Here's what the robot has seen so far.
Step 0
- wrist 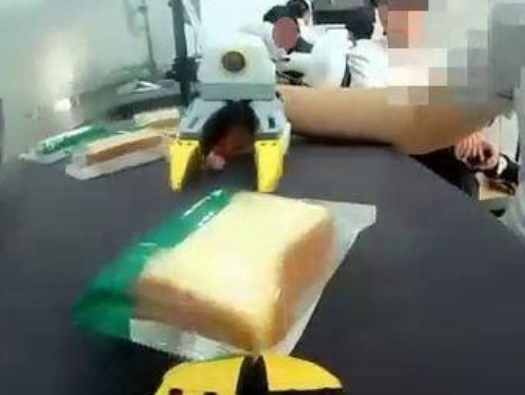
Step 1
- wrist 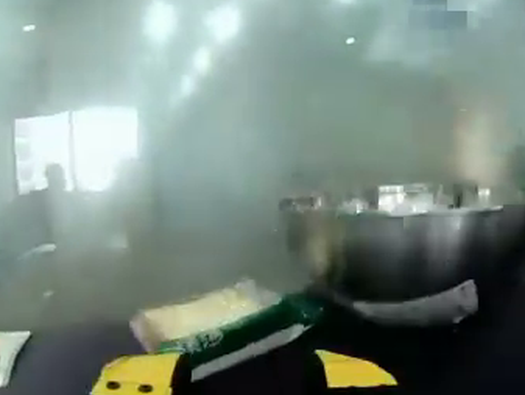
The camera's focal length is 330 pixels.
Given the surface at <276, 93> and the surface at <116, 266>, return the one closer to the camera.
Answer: The surface at <116, 266>.
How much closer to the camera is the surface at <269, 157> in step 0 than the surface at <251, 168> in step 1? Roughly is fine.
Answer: 16 centimeters.
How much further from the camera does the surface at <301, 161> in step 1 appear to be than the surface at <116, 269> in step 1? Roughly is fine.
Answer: 10 centimeters.
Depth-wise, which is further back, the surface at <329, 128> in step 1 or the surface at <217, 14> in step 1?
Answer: The surface at <329, 128> in step 1.
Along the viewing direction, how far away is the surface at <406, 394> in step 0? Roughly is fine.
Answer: 11 centimeters.
